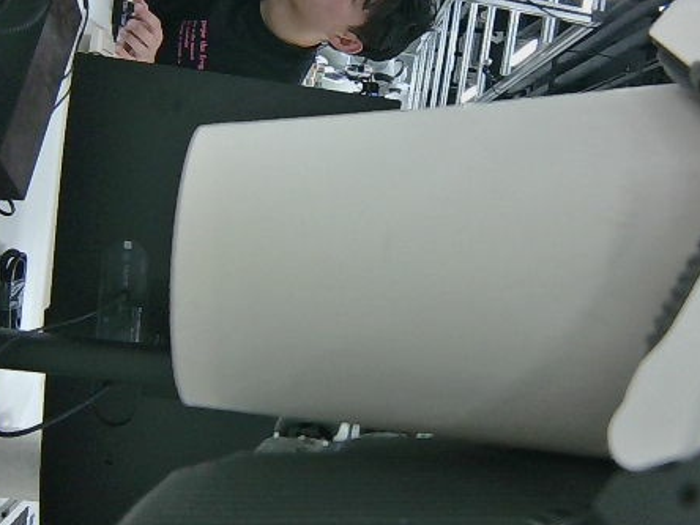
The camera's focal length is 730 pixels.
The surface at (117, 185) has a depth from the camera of 72 centimeters.
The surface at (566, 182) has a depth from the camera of 12 centimeters.
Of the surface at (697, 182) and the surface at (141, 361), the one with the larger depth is the surface at (141, 361).
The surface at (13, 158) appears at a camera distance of 66 centimeters.
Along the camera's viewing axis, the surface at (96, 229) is 73 centimeters out.
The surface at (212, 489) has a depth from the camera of 11 centimeters.
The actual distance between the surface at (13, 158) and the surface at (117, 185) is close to 10 centimeters.
